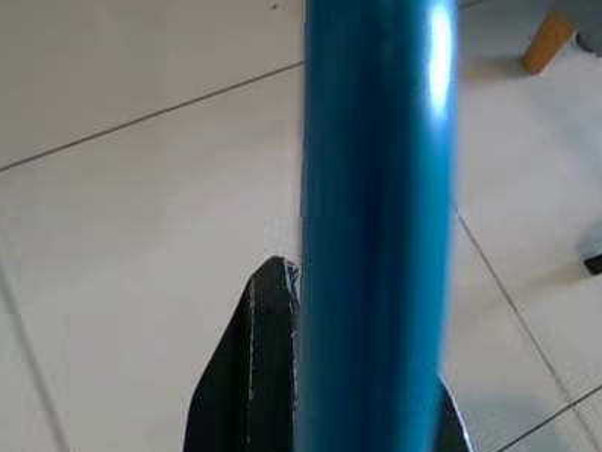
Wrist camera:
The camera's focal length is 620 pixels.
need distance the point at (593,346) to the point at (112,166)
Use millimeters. 705 mm
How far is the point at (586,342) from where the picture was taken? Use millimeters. 886 mm
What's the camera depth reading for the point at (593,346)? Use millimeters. 885 mm
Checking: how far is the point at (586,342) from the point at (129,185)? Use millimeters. 662 mm
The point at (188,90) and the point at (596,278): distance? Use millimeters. 652 mm
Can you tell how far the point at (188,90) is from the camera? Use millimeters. 868 mm
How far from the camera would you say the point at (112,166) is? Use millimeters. 815 mm
